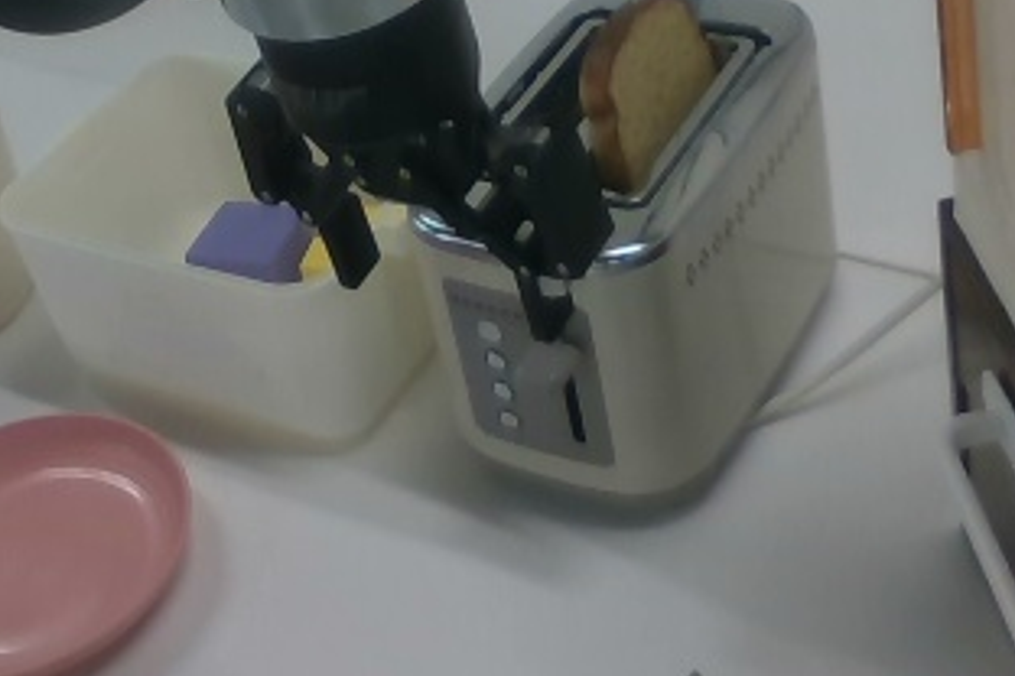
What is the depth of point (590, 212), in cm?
71.4
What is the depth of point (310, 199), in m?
0.774
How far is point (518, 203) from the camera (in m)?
0.727
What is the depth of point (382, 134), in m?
0.684
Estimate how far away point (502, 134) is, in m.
0.699
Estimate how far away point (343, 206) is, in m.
0.791
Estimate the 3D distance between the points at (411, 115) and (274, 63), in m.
0.050
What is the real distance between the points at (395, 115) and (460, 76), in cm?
2.8
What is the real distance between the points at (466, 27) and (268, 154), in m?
0.114
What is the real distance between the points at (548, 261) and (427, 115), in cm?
8.1
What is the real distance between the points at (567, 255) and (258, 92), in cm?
13.6
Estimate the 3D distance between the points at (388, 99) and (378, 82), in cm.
0.8
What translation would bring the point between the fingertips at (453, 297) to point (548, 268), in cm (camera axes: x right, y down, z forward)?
3.0, -1.7, -6.1
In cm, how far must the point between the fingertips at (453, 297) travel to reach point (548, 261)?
7.3
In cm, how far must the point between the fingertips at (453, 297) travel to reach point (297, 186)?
7.6
